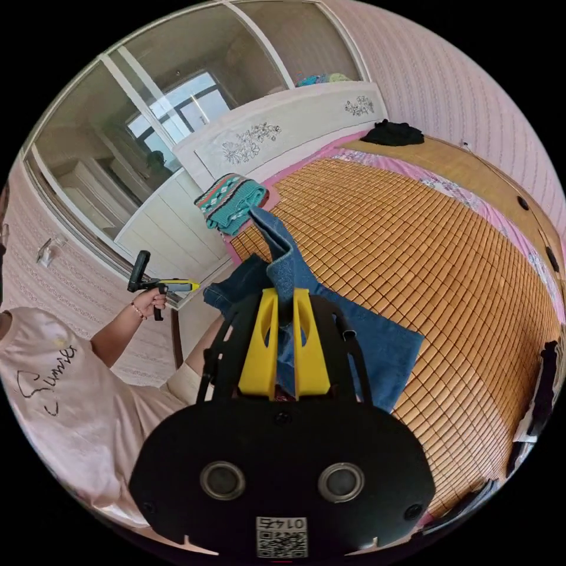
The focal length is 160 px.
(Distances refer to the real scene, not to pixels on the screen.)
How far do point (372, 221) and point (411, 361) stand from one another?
41.9 centimetres

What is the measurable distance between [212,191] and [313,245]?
1.805 ft

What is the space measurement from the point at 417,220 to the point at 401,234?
9.0 centimetres

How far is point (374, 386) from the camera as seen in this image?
25.4 cm

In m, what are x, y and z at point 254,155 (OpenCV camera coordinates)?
(-0.185, -0.834, 0.829)

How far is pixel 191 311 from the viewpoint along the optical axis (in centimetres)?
146.7

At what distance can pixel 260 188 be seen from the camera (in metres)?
0.574

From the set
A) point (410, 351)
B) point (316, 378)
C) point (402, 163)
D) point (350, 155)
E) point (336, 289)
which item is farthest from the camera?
point (350, 155)

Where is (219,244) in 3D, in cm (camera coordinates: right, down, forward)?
(-54.8, -38.0, 132.0)

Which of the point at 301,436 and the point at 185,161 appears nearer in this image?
the point at 301,436

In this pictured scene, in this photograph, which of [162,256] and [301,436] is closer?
[301,436]

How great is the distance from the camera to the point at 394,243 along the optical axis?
40.3 centimetres

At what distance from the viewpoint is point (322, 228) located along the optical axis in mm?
533

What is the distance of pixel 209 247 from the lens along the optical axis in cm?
129.4

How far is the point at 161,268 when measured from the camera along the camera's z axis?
1.202m

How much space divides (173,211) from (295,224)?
0.972 metres

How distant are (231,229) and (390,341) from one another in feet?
2.111

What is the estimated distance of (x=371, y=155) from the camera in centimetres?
69.0

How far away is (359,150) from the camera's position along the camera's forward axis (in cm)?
76.5

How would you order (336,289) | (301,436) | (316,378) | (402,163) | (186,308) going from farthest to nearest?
(186,308) > (402,163) > (336,289) > (316,378) > (301,436)

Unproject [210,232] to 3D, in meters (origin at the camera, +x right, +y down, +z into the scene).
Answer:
(-0.591, -0.456, 1.205)

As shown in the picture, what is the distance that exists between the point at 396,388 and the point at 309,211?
0.630 metres

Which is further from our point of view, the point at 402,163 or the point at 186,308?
the point at 186,308
